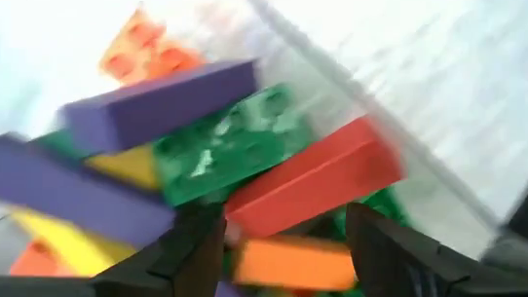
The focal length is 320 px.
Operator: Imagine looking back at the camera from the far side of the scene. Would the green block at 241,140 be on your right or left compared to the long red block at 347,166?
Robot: right
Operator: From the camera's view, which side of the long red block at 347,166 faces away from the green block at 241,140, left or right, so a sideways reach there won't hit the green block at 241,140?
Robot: right
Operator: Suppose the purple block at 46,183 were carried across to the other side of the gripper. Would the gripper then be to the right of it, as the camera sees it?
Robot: no
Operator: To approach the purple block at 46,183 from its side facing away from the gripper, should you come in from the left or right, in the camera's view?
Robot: left
